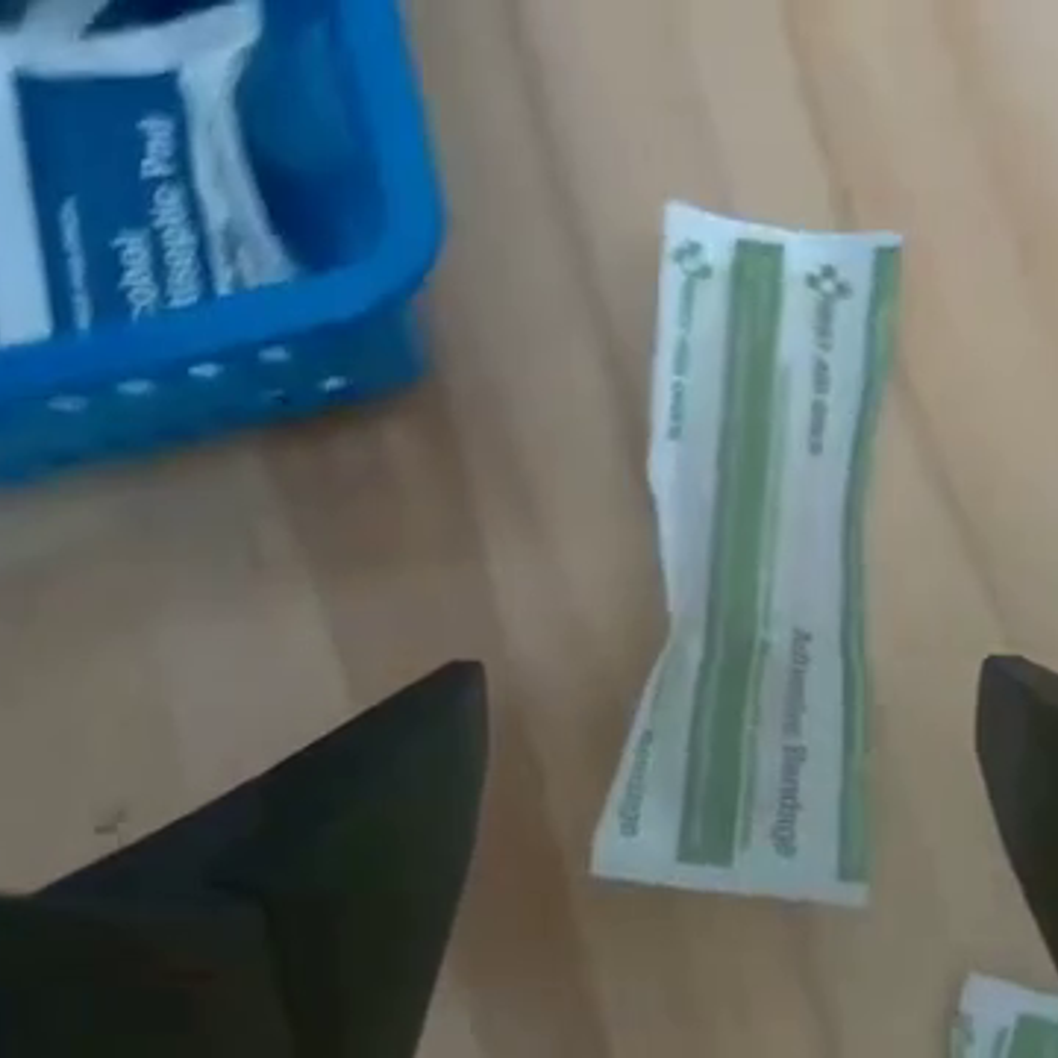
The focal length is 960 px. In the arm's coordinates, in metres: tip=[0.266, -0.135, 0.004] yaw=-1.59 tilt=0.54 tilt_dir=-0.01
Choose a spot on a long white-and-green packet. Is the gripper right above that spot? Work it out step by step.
Long white-and-green packet: pixel (762, 548)
Going straight down, the gripper lands at: (737, 698)
Gap right in the picture ≈ 0.004 m
Gap up in the picture ≈ 0.020 m
Picture right, in the arm's axes = (cos(yaw), sin(yaw)) = (cos(-1.59), sin(-1.59)) = (-0.019, -1.000)
Picture up, in the arm's axes = (-sin(yaw), cos(yaw)) = (1.000, -0.019)
Move = gap right · picture right + gap up · picture up = 0.004 · (-0.019, -1.000) + 0.020 · (1.000, -0.019) = (0.020, -0.004) m
New position = tip + move = (0.266, -0.135) + (0.020, -0.004) = (0.286, -0.139) m
Distance to move = √(0.020² + (-0.004)²) = 0.02040 m
Lined up (within 0.02 m)? 0.02040 ≥ 0.02, so no
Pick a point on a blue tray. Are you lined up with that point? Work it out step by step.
Blue tray: pixel (72, 395)
Going straight down, the gripper lands at: (737, 698)
Gap right in the picture ≈ -0.064 m
Gap up in the picture ≈ 0.027 m
Picture right, in the arm's axes = (cos(yaw), sin(yaw)) = (cos(-1.59), sin(-1.59)) = (-0.019, -1.000)
Picture up, in the arm's axes = (-sin(yaw), cos(yaw)) = (1.000, -0.019)
Move = gap right · picture right + gap up · picture up = -0.064 · (-0.019, -1.000) + 0.027 · (1.000, -0.019) = (0.028, 0.063) m
New position = tip + move = (0.266, -0.135) + (0.028, 0.063) = (0.294, -0.072) m
Distance to move = √(0.028² + 0.063²) = 0.069 m
Lined up (within 0.02 m)? 0.069 ≥ 0.02, so no
